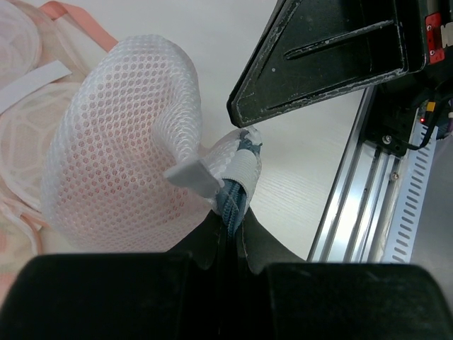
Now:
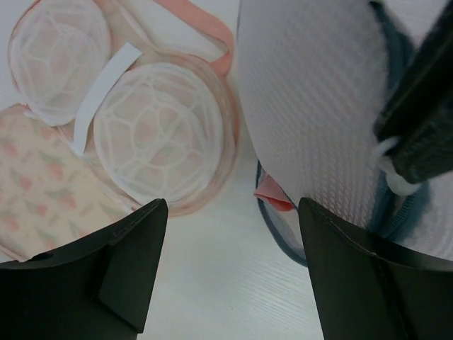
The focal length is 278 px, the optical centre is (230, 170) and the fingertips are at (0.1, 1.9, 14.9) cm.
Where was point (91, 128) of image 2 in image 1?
out of view
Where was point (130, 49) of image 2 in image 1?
[60, 67]
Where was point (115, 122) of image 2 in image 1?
[24, 126]
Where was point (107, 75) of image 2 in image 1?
[29, 80]
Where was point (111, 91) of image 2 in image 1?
[29, 96]
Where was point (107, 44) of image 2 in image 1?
[36, 56]
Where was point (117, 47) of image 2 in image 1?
[46, 61]
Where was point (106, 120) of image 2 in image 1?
[15, 121]
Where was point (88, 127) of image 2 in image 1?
out of view
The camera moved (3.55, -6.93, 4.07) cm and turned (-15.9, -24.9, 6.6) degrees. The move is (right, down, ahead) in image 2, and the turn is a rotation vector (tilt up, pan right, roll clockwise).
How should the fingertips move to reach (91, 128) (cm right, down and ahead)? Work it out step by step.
Same point in image 1: out of view, so can't triangulate
Depth ≈ 30.9 cm
Right of the camera ≈ -15.6 cm
Down from the camera ≈ -4.7 cm
Offset = (right, down, depth) - fingertips = (-15.6, -4.7, 30.9) - (0.1, 1.9, 14.9) = (-15.7, -6.6, 16.0) cm
Between the fingers? no
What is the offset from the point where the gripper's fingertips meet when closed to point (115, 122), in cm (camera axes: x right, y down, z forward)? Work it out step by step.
Same point in image 1: (24, 126)
Lens distortion: small
Without the rotation = (24, 126) rotated by (15.9, 24.9, -6.6) degrees = (159, 73)
Shift in y = 73 - 122 = -49 px
Pixels from centre = 73 - 170 = -97 px
Depth = (focal length × move down - pixels from centre × move ahead) / shift = (278 × (-6.93) - (-97) × 4.07) / (-49) = (-1926.54 - (-394.79)) / (-49) = -1531.75 / (-49) = 31.3 cm
Right of the camera = (x - centre x) × depth / focal length = (115 - 230) × 31.3 / 278 = -12.9 cm
Down from the camera = (y - centre y) × depth / focal length = (122 - 170) × 31.3 / 278 = -5.4 cm
Offset = (right, down, depth) - fingertips = (-12.9, -5.4, 31.3) - (0.1, 1.9, 14.9) = (-13.0, -7.3, 16.4) cm
Between the fingers? no
